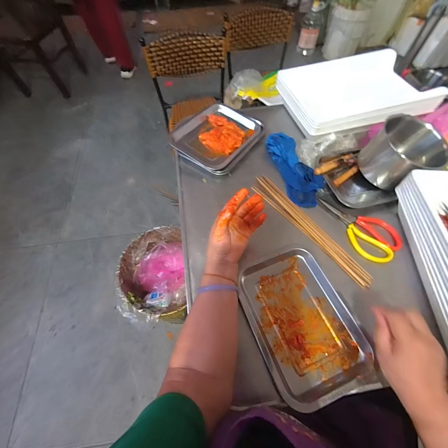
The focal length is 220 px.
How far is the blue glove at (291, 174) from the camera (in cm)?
58.3
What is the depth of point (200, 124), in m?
0.63
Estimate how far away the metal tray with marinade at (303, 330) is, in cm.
41.3
